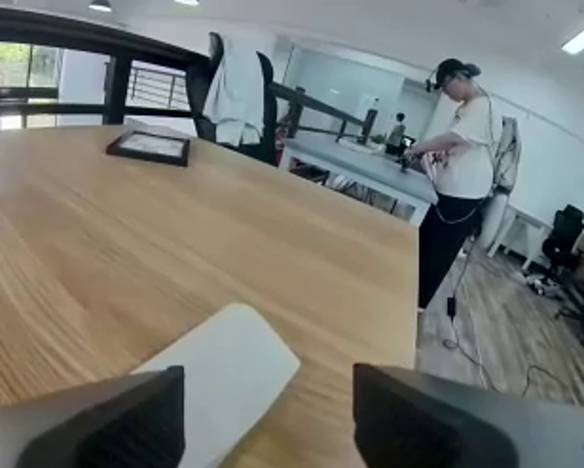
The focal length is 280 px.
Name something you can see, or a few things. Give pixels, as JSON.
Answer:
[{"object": "case", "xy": [222, 378]}]

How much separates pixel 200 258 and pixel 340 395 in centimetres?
16.8

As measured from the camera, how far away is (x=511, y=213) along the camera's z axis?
329.8 centimetres

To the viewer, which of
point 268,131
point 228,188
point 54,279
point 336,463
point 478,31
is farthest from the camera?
point 478,31

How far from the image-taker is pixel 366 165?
4.850 ft

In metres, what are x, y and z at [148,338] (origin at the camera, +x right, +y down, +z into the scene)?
(-0.090, 0.067, 0.163)

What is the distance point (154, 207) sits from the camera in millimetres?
324

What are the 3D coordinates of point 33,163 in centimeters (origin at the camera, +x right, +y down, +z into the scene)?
(-38.1, -10.3, 32.0)

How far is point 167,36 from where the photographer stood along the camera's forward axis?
5.24 m

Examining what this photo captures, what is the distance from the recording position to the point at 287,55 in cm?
514.8

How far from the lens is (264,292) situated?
0.810ft

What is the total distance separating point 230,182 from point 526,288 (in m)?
4.00

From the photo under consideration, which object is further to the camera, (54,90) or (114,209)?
(54,90)

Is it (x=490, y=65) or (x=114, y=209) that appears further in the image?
(x=490, y=65)

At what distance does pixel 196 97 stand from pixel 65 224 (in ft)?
2.43

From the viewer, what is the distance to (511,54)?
325.6 centimetres

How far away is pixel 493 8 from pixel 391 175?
4194mm

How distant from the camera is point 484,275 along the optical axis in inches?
116.34
